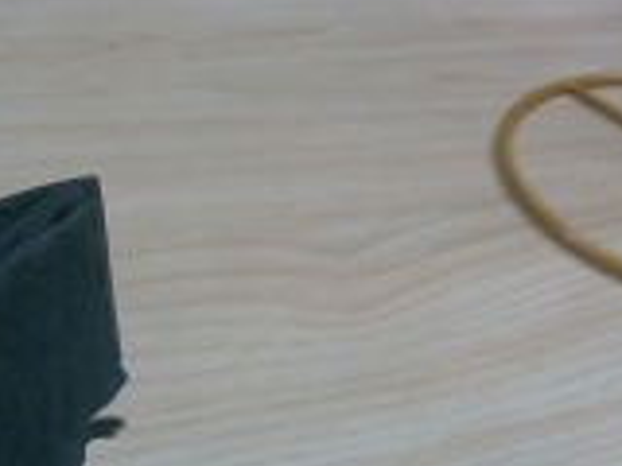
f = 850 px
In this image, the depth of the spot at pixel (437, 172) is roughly 29 centimeters.
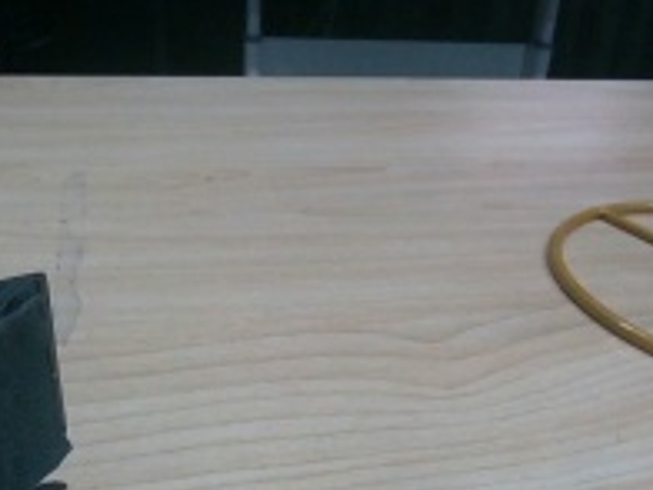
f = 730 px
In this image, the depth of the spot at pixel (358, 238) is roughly 31 centimeters.
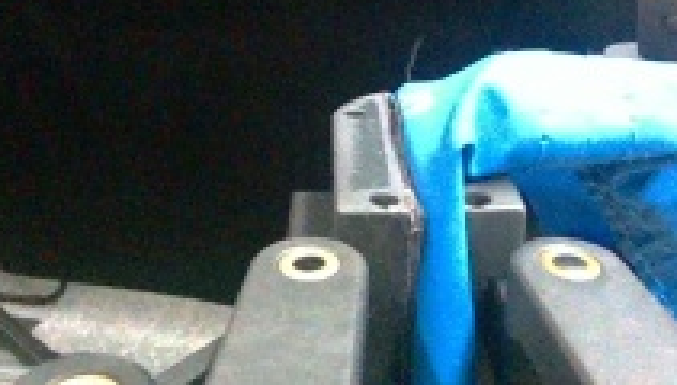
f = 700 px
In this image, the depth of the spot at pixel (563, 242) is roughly 8 centimeters.
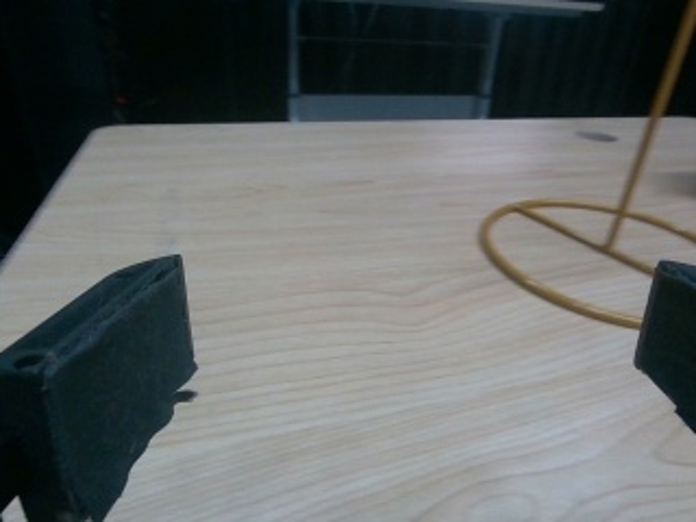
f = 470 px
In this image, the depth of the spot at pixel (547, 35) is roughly 205 centimeters.
